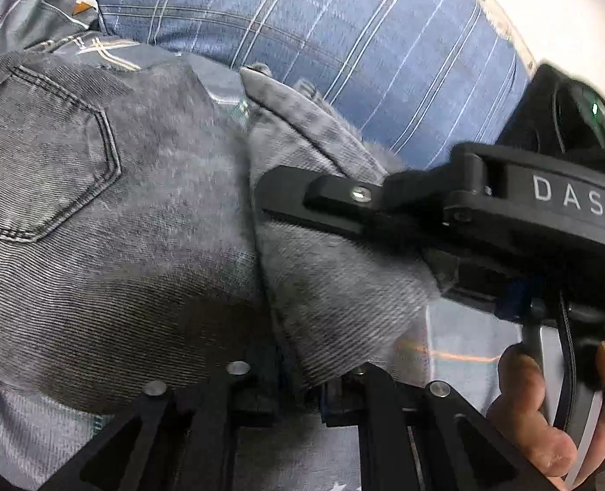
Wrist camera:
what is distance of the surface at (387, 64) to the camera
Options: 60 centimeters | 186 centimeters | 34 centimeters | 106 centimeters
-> 34 centimeters
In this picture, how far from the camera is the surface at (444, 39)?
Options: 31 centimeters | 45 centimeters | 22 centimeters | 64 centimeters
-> 31 centimeters
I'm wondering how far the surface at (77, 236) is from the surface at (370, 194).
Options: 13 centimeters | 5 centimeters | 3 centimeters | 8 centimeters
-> 13 centimeters
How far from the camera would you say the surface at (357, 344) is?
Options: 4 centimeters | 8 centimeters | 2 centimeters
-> 8 centimeters
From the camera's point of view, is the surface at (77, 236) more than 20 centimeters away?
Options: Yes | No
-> No
